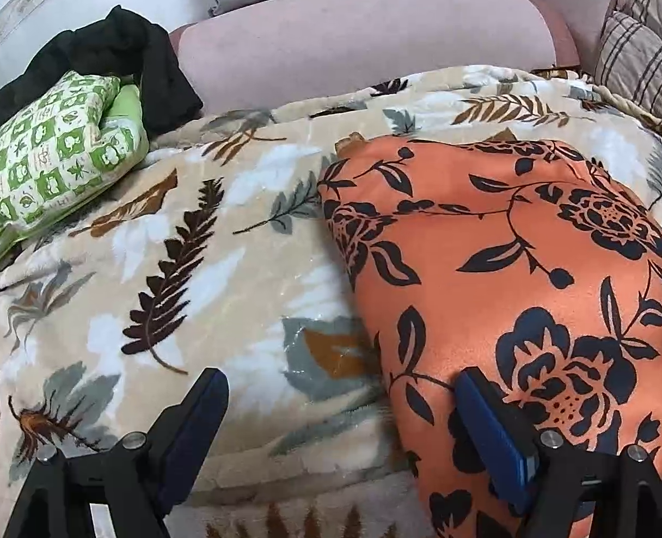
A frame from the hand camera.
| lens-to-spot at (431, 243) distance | 6.0 in |
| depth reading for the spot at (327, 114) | 16.3 in |
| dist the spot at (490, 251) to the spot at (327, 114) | 13.8 in |
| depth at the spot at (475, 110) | 14.2 in |
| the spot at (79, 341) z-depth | 8.8 in |
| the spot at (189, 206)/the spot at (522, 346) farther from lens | the spot at (189, 206) |
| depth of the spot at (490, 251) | 5.4 in |
